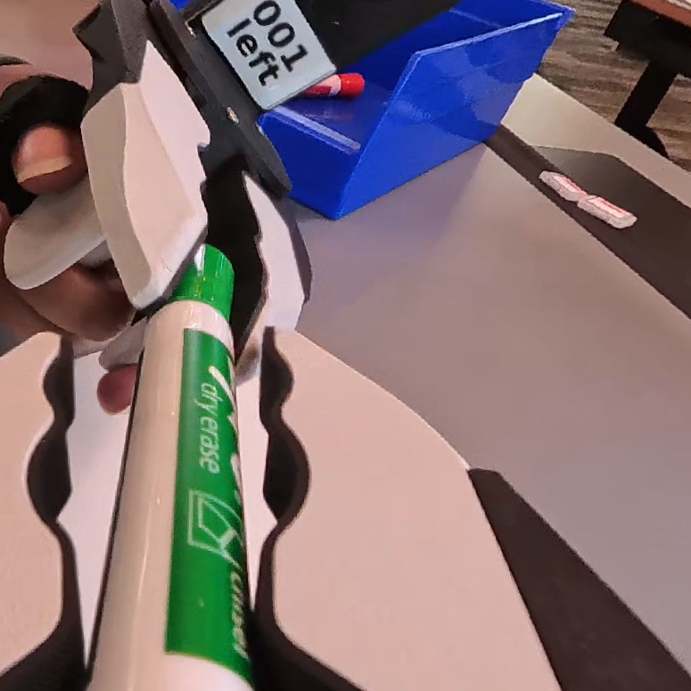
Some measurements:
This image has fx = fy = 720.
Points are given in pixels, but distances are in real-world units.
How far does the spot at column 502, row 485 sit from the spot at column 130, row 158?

My estimate is 9.4 cm.

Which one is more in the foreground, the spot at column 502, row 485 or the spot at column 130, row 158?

the spot at column 502, row 485

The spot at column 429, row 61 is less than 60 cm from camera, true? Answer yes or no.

Yes

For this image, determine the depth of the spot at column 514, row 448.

32.9 cm from the camera.

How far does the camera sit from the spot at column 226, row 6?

Somewhere near 23.8 cm.

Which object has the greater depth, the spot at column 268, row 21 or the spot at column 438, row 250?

The spot at column 438, row 250, it's more distant.

